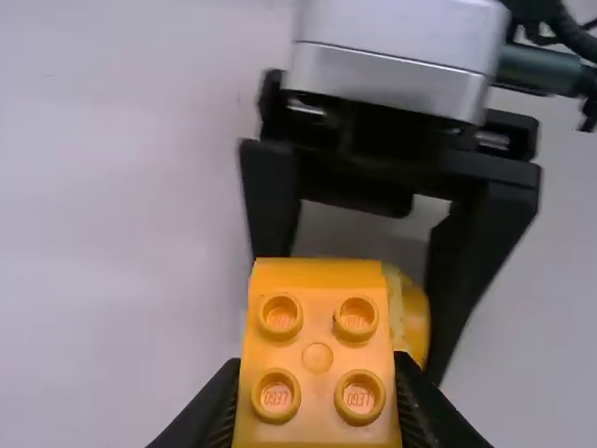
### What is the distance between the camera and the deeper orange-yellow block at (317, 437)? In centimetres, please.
About 7.9 cm.

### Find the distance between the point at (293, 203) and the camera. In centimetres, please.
About 14.4 cm.

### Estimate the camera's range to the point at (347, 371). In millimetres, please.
About 86 mm.

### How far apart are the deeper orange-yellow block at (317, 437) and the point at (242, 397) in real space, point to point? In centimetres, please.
That's roughly 1.7 cm.

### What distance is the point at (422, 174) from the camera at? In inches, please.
The point at (422, 174) sits about 5.5 in away.

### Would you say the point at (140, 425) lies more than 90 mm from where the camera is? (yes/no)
Yes.

